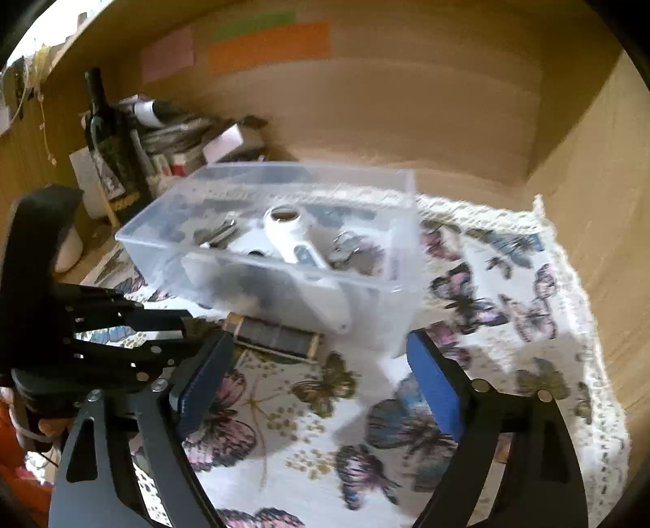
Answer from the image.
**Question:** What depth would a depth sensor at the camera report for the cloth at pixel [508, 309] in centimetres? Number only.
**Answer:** 18.4

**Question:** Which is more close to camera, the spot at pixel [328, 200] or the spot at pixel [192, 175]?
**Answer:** spot at pixel [192, 175]

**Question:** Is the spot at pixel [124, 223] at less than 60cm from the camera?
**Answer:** Yes.

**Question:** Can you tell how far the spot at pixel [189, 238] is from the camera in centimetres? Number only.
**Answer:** 28.7

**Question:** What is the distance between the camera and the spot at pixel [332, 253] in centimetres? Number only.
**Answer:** 25.1

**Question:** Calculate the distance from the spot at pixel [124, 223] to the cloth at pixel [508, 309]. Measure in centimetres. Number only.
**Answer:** 52.0

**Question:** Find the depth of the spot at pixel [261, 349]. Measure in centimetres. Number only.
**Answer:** 17.3

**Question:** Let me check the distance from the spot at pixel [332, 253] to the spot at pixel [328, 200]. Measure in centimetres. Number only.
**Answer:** 10.6

